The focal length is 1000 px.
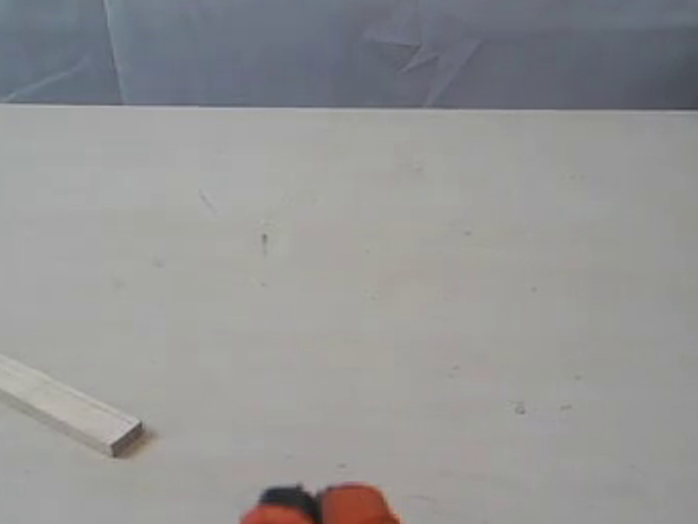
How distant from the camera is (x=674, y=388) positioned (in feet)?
1.382

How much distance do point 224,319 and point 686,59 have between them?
1.455 feet

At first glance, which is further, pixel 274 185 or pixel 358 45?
pixel 358 45

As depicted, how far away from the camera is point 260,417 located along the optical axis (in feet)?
1.346

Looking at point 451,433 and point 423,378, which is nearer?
point 451,433

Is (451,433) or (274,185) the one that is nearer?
(451,433)

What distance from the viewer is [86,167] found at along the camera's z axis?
2.012 feet

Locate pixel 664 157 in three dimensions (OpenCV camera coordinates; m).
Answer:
(0.189, -0.062, 0.610)

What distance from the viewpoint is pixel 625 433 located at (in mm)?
398

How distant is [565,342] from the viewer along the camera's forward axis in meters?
0.452

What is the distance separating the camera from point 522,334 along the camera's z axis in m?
0.457

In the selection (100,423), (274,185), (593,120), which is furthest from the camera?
(593,120)

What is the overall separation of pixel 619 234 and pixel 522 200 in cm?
6.0

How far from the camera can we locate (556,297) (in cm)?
48.2

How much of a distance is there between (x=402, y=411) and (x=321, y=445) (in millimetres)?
39

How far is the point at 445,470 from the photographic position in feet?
1.254

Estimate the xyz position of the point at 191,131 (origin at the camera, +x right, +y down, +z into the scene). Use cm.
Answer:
(-10.3, -8.6, 65.7)

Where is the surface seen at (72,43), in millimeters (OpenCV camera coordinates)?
(-216, -170, 784)

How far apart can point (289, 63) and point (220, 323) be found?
0.354m

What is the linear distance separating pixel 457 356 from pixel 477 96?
1.225ft

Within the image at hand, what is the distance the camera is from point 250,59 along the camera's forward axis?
77.4 cm

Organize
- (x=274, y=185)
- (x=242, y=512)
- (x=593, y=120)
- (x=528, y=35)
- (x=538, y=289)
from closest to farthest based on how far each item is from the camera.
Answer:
(x=242, y=512)
(x=538, y=289)
(x=274, y=185)
(x=593, y=120)
(x=528, y=35)

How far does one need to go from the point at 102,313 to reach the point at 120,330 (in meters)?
0.018
